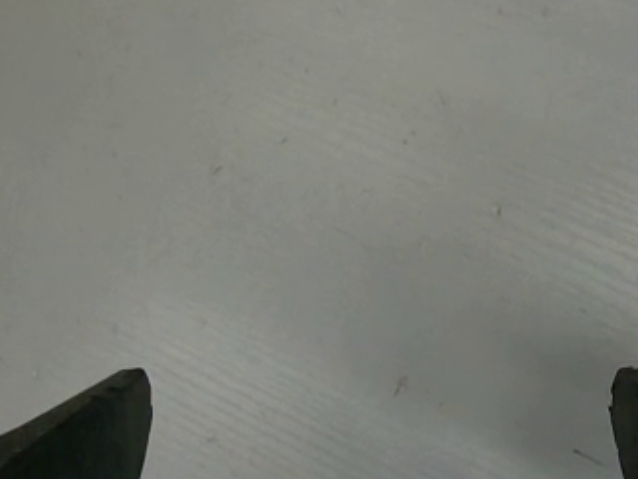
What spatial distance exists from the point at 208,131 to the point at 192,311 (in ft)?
0.21

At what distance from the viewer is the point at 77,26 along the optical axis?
301 millimetres

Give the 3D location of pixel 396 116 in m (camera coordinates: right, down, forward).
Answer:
(0.026, -0.041, 0.256)

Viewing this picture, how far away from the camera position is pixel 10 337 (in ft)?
0.99

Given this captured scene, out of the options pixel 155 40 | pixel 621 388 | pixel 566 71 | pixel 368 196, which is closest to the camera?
pixel 621 388

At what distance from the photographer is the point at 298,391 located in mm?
261

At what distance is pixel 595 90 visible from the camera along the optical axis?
0.23m

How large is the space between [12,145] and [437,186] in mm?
167

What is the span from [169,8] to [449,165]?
0.394 ft

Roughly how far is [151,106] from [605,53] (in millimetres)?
159

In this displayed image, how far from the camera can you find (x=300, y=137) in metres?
0.27

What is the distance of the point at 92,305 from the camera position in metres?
0.29

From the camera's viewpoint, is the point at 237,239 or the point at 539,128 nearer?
the point at 539,128

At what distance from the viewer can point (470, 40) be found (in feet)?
0.82

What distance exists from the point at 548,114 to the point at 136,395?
0.16m

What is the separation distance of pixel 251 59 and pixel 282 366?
0.11m

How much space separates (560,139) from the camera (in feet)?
0.78

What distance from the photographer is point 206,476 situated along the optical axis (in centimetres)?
27.0

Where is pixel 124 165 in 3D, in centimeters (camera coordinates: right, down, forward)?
(-7.1, -2.7, 29.1)

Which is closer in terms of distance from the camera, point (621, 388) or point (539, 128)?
point (621, 388)

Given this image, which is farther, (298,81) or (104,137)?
(104,137)

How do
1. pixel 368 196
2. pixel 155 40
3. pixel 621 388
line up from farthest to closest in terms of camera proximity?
1. pixel 155 40
2. pixel 368 196
3. pixel 621 388

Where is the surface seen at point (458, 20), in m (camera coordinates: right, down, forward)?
(0.046, -0.071, 0.250)
